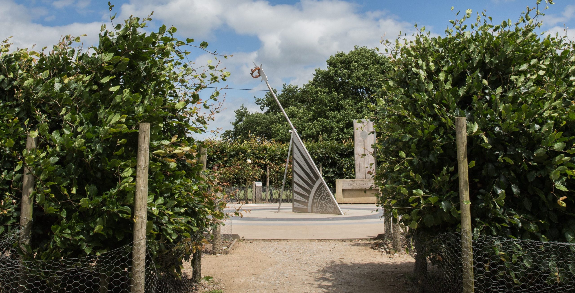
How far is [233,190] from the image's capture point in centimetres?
1755

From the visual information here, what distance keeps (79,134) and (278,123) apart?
85.9 ft

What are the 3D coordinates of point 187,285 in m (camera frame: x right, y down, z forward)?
(-1.14, 1.59, 4.66)

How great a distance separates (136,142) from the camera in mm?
3557

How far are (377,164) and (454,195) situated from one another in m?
9.55

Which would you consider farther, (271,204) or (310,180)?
(271,204)

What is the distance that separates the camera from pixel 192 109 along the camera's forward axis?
4137 mm

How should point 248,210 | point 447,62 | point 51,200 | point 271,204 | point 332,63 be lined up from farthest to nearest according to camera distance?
1. point 332,63
2. point 271,204
3. point 248,210
4. point 447,62
5. point 51,200

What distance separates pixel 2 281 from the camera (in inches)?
135

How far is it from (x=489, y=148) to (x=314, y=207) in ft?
30.0

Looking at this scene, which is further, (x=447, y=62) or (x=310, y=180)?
(x=310, y=180)

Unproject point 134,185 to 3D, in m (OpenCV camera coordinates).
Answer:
(-1.19, 0.31, 3.16)

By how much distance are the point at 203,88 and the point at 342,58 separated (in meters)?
22.3

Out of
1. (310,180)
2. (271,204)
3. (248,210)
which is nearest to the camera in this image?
(248,210)

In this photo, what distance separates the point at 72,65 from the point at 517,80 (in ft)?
13.0

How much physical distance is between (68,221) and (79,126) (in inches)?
29.8

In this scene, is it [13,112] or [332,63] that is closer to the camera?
[13,112]

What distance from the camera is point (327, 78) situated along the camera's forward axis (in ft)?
85.6

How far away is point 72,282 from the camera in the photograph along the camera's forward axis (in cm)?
342

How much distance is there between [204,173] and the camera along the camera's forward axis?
4.62 metres

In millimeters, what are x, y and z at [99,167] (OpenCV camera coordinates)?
(-1463, 161, 3162)

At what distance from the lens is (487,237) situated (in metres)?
3.43

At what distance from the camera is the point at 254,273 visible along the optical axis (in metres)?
5.72
